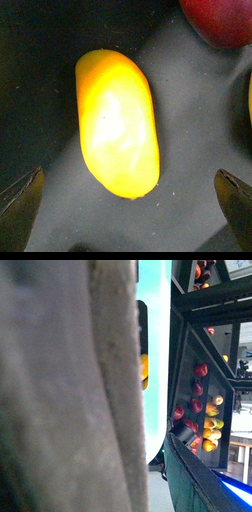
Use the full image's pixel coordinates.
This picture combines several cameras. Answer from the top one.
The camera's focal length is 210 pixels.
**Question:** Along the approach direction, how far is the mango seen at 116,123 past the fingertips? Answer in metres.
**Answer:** 0.050

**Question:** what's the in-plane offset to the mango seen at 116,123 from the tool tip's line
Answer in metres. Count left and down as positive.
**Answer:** +0.005, -0.001

